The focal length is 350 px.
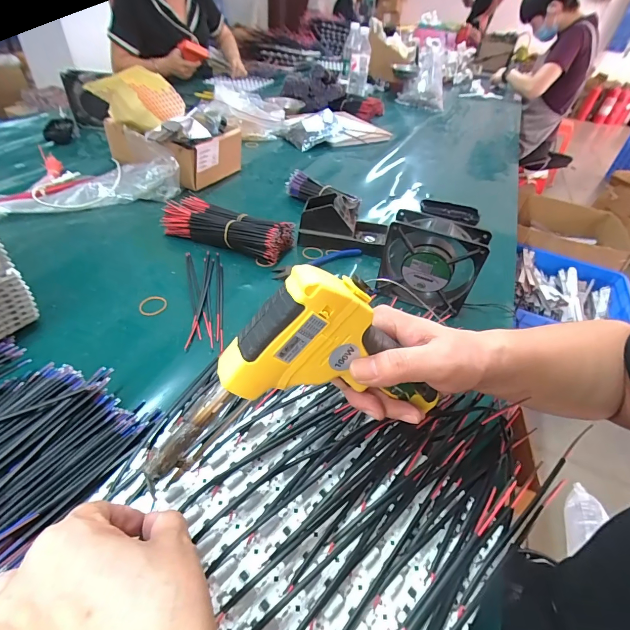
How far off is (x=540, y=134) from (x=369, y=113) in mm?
1325

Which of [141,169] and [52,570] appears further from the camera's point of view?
[141,169]

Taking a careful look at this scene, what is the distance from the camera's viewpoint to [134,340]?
1.373 ft

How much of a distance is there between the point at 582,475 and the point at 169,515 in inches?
58.80

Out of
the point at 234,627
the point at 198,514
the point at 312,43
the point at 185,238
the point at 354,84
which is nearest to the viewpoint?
the point at 234,627

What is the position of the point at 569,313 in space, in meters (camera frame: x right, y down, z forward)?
(0.992, -0.005, 1.381)

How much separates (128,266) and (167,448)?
1.310 feet

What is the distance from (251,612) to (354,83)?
1.589 m

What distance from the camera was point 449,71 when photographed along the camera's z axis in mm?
1797

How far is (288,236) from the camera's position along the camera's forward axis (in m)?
0.580

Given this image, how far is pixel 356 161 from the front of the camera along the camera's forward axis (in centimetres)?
105.4

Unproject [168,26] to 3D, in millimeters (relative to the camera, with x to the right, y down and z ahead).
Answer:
(-548, -1081, 1326)

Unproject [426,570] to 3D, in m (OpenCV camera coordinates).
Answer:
(0.072, 0.165, 0.229)

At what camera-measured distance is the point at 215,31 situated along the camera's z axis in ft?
5.273

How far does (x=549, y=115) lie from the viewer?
1945mm

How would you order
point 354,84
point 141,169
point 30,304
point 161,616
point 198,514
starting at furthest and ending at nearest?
point 354,84 → point 141,169 → point 30,304 → point 198,514 → point 161,616

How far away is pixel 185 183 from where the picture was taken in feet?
2.308

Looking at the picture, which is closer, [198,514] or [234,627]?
[234,627]

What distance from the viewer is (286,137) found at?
3.316 feet

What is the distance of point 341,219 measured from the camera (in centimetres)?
56.9

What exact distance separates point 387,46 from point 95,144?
3.740 ft

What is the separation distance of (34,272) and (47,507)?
346 mm
